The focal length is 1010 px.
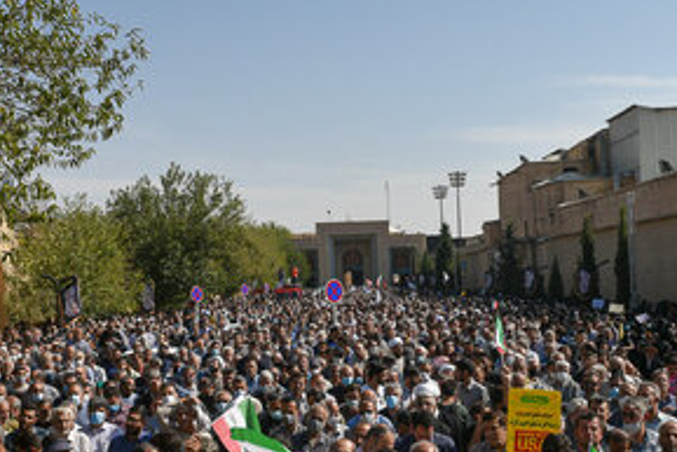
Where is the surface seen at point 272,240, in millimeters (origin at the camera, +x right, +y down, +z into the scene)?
(-5168, 1145, 79962)

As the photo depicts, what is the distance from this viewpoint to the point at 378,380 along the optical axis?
13.6m

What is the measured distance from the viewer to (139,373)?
16.5m

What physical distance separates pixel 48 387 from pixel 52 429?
4750 mm

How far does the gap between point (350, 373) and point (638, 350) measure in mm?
6596

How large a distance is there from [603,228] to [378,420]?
46716mm

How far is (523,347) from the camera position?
1861 cm

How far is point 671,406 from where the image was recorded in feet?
38.3

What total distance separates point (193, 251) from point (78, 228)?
36.8ft

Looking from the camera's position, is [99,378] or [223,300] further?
[223,300]

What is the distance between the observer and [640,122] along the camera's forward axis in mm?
67463

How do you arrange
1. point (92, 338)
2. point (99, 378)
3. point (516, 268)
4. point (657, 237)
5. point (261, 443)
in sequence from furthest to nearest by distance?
point (516, 268)
point (657, 237)
point (92, 338)
point (99, 378)
point (261, 443)

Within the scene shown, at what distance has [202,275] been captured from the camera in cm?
4828

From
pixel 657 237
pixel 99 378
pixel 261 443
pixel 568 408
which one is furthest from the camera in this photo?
pixel 657 237

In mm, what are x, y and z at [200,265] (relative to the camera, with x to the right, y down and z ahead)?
(-6620, 1929, 48549)

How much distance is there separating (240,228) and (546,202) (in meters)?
31.9

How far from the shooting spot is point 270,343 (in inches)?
945

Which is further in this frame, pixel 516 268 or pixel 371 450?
pixel 516 268

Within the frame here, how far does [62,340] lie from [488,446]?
16802 mm

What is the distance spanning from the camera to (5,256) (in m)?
9.74

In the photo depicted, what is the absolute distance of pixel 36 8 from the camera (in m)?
10.6

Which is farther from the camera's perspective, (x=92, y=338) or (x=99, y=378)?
(x=92, y=338)

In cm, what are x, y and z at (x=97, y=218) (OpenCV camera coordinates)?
(-1022, -28, 4301)
